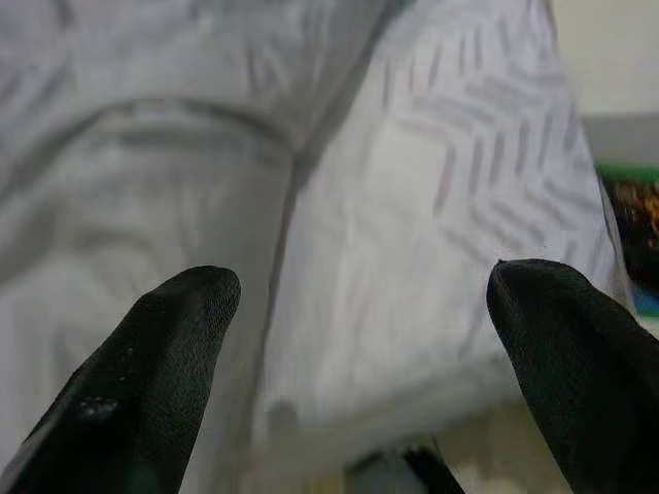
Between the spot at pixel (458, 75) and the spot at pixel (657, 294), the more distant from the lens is the spot at pixel (458, 75).
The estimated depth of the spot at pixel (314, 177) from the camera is 221 mm.
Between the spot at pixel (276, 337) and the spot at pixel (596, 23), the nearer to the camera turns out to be the spot at pixel (276, 337).
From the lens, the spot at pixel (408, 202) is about 215 mm away.
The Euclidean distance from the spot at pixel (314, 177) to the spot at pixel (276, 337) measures 85 mm.
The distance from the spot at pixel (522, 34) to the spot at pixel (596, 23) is 45 mm.
